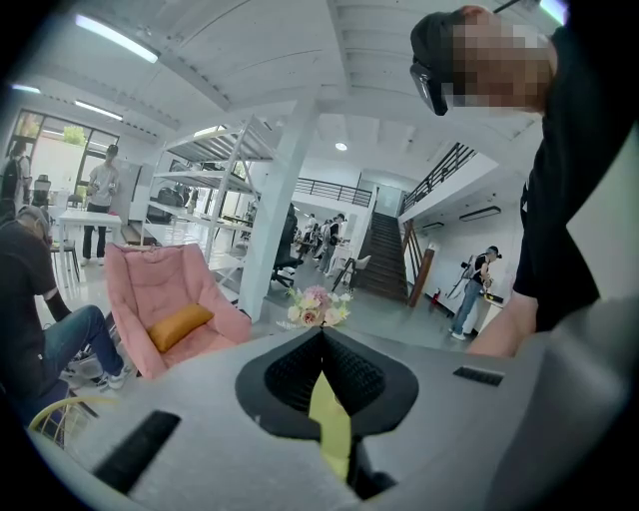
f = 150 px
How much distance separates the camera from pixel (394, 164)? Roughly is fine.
551 centimetres

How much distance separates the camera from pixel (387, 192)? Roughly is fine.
567 centimetres

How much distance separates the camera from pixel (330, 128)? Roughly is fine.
538 centimetres

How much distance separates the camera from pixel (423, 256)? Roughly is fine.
282 centimetres

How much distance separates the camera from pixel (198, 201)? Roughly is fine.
495 centimetres

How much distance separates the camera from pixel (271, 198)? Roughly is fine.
138 centimetres

